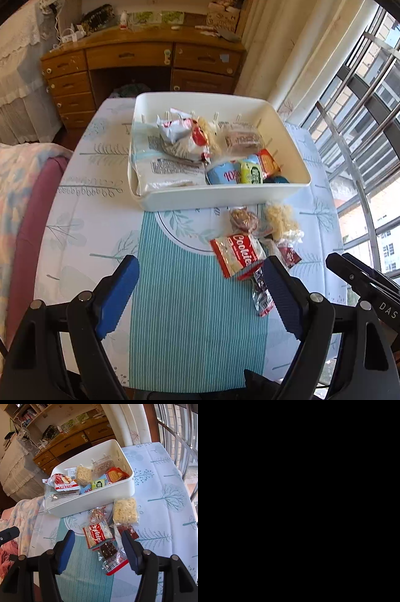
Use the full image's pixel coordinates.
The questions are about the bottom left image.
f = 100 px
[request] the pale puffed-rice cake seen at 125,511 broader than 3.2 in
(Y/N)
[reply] N.
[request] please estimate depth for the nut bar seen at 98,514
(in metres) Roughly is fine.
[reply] 0.27 m.
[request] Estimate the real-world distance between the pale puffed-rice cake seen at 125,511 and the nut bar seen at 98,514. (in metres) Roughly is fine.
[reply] 0.07 m.
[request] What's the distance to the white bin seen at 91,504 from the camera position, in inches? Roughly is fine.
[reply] 12 in.
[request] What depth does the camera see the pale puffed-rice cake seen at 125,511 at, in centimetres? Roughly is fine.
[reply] 24 cm.
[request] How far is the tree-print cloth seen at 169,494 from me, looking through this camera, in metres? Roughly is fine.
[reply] 0.25 m.
